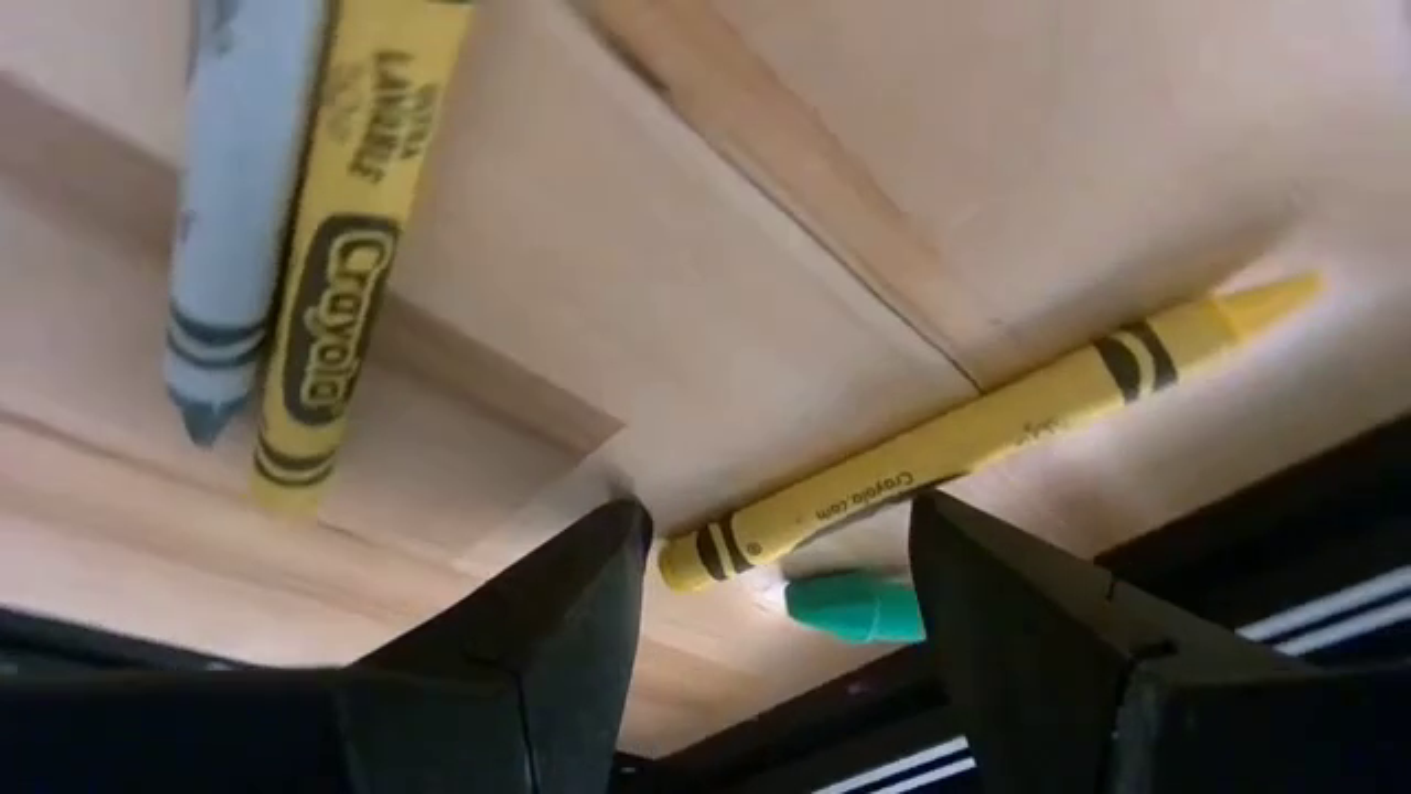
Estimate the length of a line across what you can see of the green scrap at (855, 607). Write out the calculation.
Actual size ≈ 1.2 cm
Edge pixels: (855, 570), (855, 642)
Size in the image = 642 − 570 = 72 px
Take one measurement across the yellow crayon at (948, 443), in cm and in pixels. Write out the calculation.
Actual size ≈ 9.1 cm
Edge pixels: (659, 571), (1319, 281)
Size in the image = √((1319 − 659)² + (571 − 281)²) = 721 px
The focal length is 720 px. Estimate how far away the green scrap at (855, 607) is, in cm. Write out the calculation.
Distance from the camera = focal length × actual size / size in the image = 720 × 1.2 / 72 = 12.0 cm
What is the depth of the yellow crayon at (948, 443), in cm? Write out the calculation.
Distance from the camera = focal length × actual size / size in the image = 720 × 9.1 / 721 = 9.1 cm
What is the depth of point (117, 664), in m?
0.11
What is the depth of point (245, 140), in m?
0.06
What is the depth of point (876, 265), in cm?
7.3
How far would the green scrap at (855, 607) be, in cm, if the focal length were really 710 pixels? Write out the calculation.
Distance from the camera = focal length × actual size / size in the image = 710 × 1.2 / 72 = 11.8 cm
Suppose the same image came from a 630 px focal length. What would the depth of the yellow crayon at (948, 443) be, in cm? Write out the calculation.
Distance from the camera = focal length × actual size / size in the image = 630 × 9.1 / 721 = 8.0 cm
